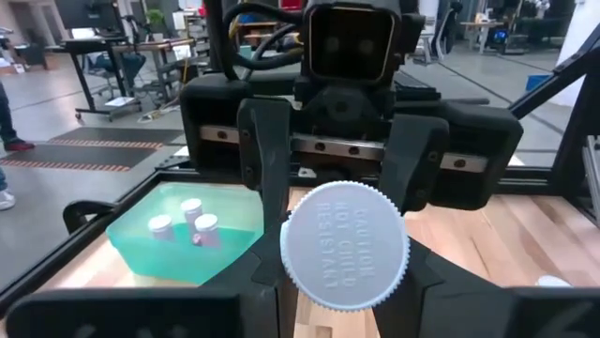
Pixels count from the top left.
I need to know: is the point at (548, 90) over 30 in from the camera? No
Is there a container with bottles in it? Yes, a translucent green container holds a few white-capped bottles.
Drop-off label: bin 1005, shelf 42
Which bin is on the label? The label says bin 1005.
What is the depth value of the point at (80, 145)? About 118.5 in
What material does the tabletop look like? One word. Wood
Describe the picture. A black gripper holds a white-capped bottle over a wooden tabletop, with a green bin of similar bottles to the left and a workshop-like room behind.
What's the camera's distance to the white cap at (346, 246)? About 2.5 in
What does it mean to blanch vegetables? Boil briefly, then cool in ice water.
